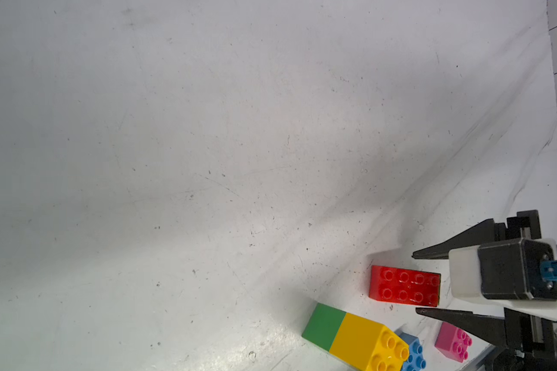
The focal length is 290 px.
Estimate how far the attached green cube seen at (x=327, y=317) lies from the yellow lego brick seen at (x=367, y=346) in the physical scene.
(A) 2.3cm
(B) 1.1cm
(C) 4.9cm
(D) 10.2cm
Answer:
(C)
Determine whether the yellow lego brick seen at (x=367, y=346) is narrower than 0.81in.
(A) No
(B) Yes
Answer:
(A)
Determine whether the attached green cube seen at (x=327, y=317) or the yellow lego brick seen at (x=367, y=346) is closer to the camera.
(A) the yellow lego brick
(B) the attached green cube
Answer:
(A)
